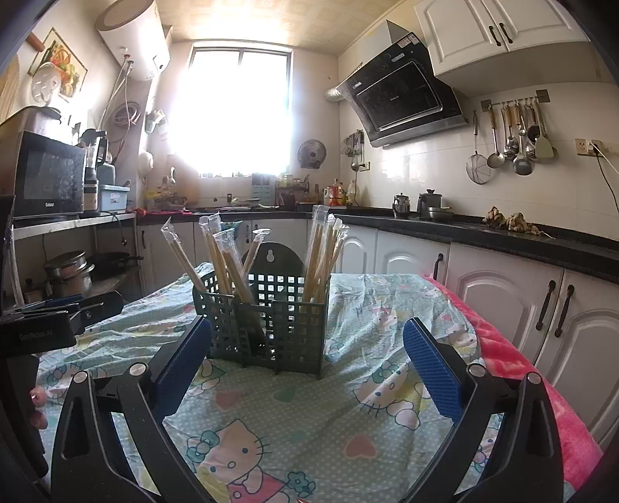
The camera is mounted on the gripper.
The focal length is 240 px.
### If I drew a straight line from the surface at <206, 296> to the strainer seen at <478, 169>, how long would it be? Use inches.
It's about 50.7 in.

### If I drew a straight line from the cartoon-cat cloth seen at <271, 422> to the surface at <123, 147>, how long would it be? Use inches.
It's about 82.3 in.

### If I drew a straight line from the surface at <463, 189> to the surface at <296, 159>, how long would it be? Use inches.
It's about 61.8 in.

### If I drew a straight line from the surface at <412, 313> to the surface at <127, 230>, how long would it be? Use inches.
It's about 66.1 in.

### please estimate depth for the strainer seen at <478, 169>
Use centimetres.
Close to 92.6 cm.

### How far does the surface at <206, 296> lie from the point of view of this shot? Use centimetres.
About 28.5 cm.

